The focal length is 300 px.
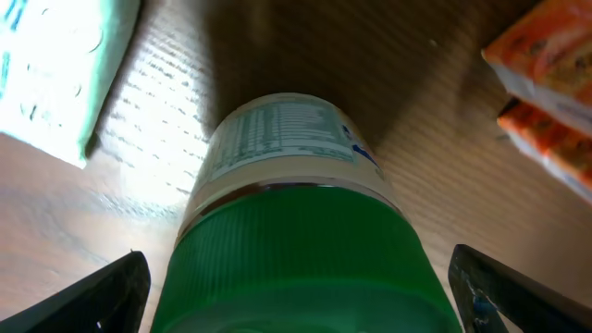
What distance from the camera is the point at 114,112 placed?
116mm

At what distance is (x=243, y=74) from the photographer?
0.11 metres

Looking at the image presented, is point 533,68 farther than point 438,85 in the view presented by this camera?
No

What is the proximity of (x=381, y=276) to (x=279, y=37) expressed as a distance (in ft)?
0.28

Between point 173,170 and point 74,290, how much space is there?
0.228 ft

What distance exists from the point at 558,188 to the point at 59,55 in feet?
0.71

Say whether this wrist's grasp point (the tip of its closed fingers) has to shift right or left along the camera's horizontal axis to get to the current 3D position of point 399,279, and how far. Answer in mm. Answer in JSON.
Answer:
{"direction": "right", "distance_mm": 19}

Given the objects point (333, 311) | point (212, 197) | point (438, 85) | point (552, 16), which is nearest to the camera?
point (333, 311)

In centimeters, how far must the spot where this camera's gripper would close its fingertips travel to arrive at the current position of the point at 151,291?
12.4

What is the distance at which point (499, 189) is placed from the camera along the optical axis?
0.494ft

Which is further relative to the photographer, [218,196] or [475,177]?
[475,177]

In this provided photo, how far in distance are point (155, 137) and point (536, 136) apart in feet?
0.48

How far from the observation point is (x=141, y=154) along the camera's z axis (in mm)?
127

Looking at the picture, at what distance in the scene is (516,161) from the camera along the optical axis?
142 mm

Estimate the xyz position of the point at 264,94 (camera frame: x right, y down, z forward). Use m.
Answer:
(-0.011, -0.027, 0.116)

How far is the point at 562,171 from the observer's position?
0.10m

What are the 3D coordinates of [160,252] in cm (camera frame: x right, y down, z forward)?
(-7.1, 4.6, 15.9)

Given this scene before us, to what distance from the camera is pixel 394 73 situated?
115 mm

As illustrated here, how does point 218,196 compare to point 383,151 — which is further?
point 383,151

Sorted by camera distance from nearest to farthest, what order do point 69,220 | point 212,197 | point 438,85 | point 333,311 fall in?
point 333,311
point 212,197
point 438,85
point 69,220

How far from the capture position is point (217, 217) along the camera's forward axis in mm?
66

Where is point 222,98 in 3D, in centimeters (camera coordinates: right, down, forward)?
(-2.7, -2.6, 11.6)

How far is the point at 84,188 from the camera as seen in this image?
0.13m

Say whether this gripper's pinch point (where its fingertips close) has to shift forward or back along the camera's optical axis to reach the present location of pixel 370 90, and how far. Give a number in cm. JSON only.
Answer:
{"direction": "forward", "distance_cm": 2.4}

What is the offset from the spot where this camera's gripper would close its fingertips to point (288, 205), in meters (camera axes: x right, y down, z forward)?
(-0.001, -0.026, -0.032)

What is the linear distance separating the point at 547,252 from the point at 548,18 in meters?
0.15

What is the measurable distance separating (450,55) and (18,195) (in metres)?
0.19
